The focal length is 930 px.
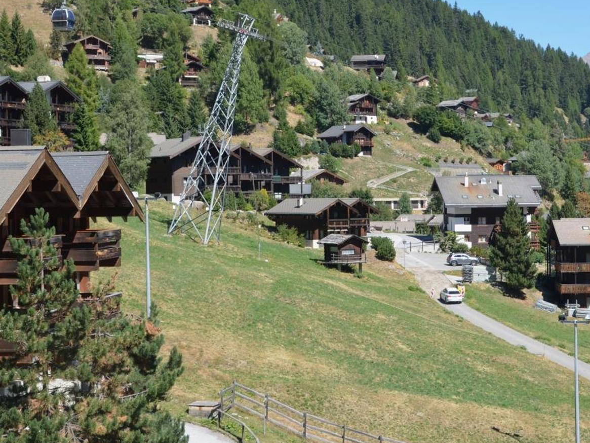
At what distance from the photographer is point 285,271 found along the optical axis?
64872mm

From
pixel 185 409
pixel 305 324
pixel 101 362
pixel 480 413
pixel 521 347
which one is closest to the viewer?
pixel 101 362

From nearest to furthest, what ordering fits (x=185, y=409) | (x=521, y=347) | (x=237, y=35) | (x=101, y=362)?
1. (x=101, y=362)
2. (x=185, y=409)
3. (x=521, y=347)
4. (x=237, y=35)

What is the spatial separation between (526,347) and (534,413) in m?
18.6

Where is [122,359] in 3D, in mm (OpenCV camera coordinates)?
(-4317, 3461, 23787)

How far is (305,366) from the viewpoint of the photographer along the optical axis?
43.6 meters

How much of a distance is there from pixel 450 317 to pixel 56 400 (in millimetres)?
49340

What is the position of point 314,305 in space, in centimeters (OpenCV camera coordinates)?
(114, 490, 5457)

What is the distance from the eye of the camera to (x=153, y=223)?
7455cm

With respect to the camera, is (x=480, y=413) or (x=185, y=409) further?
(x=480, y=413)

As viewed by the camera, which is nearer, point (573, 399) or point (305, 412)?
point (305, 412)

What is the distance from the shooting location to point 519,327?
230 feet

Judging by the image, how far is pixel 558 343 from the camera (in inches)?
2609

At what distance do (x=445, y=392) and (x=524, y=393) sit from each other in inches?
214

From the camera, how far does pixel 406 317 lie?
5932 cm

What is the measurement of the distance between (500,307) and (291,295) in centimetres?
2829

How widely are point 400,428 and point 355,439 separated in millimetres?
3202

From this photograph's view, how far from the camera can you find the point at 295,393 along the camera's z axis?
128ft

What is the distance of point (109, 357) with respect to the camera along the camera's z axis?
23451 mm

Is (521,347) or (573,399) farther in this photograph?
(521,347)

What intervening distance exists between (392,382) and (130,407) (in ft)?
74.6

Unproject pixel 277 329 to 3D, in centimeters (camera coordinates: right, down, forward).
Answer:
(-90, 560, 4854)

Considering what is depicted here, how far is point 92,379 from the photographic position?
23325mm
